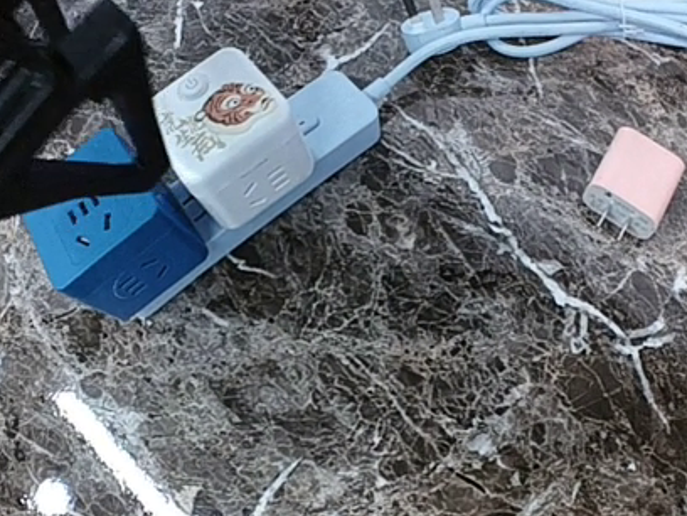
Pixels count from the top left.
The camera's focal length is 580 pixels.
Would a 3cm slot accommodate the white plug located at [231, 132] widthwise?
no

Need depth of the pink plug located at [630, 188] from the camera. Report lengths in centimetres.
25.5cm

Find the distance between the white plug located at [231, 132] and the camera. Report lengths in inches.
9.2in

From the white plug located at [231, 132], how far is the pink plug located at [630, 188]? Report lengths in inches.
7.7in

